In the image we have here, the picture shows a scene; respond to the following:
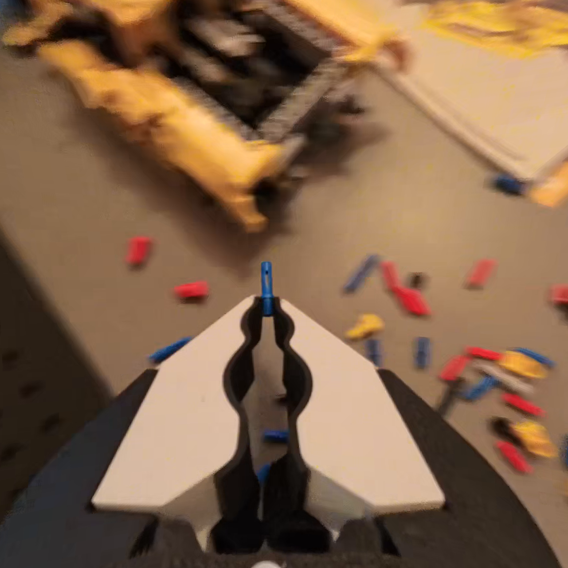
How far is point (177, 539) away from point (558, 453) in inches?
7.31

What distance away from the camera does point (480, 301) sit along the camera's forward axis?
18.8 cm

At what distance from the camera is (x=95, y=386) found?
181mm

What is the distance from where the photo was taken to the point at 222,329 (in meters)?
0.11

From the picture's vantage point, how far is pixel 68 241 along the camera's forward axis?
0.22 metres

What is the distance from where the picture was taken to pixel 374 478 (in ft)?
0.21

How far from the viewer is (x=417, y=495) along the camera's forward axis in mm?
60

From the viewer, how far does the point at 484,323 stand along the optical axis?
184mm

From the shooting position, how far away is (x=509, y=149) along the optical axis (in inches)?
8.39

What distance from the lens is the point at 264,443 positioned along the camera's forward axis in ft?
0.57

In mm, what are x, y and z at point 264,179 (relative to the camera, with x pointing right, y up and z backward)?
(-11, 53, -203)

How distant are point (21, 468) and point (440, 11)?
0.34m

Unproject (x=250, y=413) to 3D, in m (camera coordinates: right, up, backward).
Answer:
(-0.018, -0.069, -0.178)

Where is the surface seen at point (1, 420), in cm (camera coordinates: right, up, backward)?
(-14.2, -6.9, -16.4)
